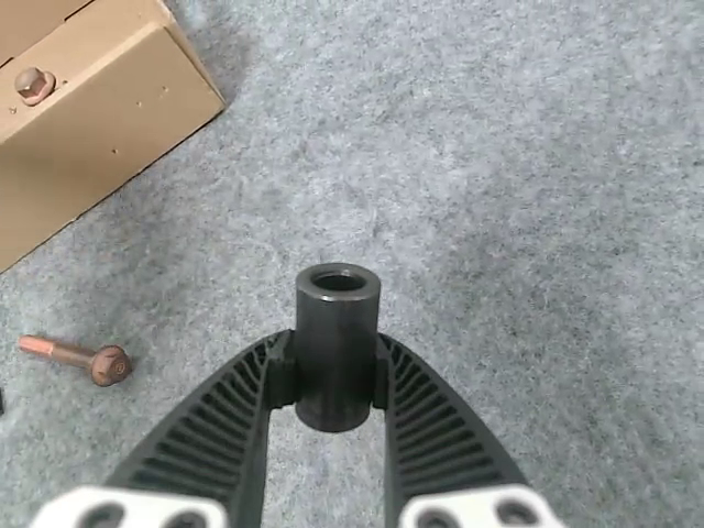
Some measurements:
Tell me how long the black sleeve is, end to end. [cm] about 4.3cm
Judging by the image, how wide do you think the black sleeve is, in cm? about 2.0cm
Please tell me the depth of the black sleeve as seen from the camera. [cm] about 11.6cm
how far away is the box from the camera in this shot
[cm] about 26.8cm
